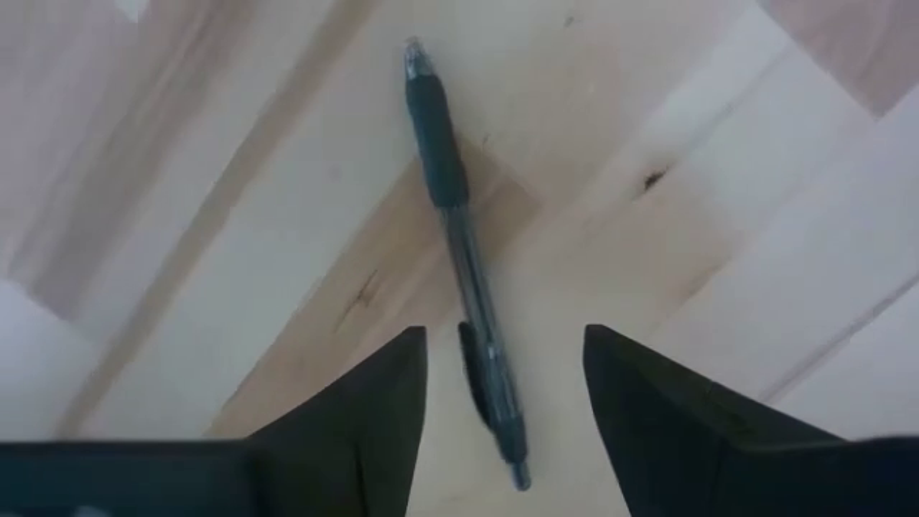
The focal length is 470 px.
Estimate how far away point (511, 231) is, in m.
0.139
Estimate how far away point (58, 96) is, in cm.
14.0
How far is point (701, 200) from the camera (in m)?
0.132
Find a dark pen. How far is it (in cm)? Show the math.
Location: (463, 259)
Opposite edges: (410, 38), (517, 489)
Span in pixels = sqrt((517 - 410)**2 + (489 - 38)**2) = 464 px
True span ~ 14.8 cm
Depth = focal length * true span / span in pixels = 470 * 14.8 / 464 = 15.0 cm
